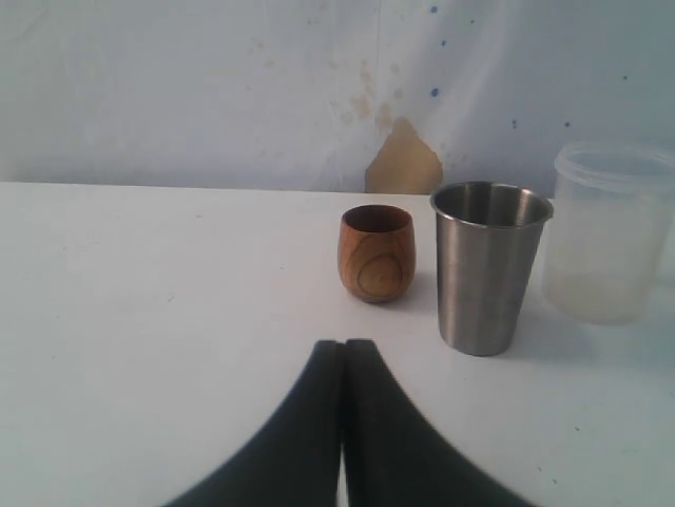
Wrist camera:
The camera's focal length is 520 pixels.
The wooden cup @ (377, 252) width? No need to be exact.
Roughly 7 centimetres.
The frosted cup @ (606, 232) is how far from the camera? No need to be exact.
I'd estimate 43 centimetres.
